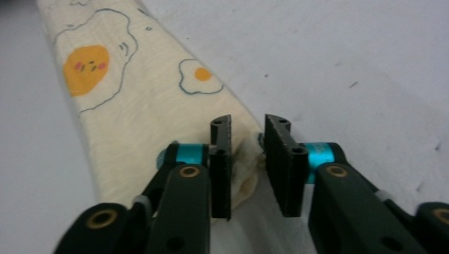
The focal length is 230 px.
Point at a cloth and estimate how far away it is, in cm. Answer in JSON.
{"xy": [150, 97], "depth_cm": 12.5}
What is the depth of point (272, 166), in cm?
8.4
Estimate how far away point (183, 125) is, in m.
0.110
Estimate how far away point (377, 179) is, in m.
0.091
